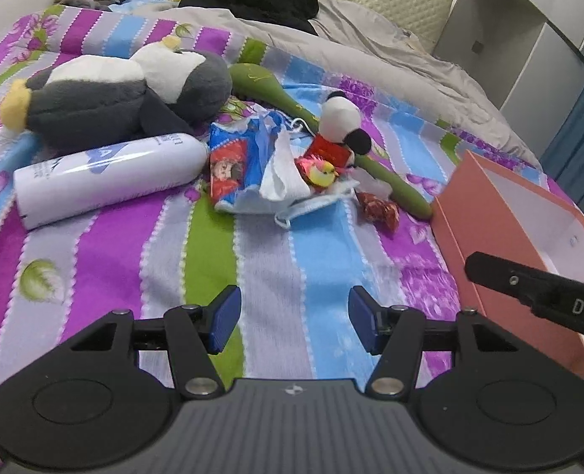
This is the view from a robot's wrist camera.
Find the distance between the surface at (458,110) and the camera.
[A] 358 mm [B] 761 mm [C] 522 mm
[B] 761 mm
Does the surface at (274,261) lie beyond 200 mm of the camera?
[A] Yes [B] No
[A] Yes
Measure how far the surface at (458,110) and the surface at (115,252) are from each other.
[A] 899 mm [B] 1407 mm
[A] 899 mm
What's the depth of the surface at (169,422) in this frame?
[A] 31 mm [B] 49 mm
[B] 49 mm
What distance separates the surface at (41,311) from the camera?
[A] 45 mm [B] 91 mm [C] 185 mm [D] 22 mm
[C] 185 mm
How far from the camera would you say the surface at (115,252) is?
[A] 232 mm [B] 509 mm
[A] 232 mm
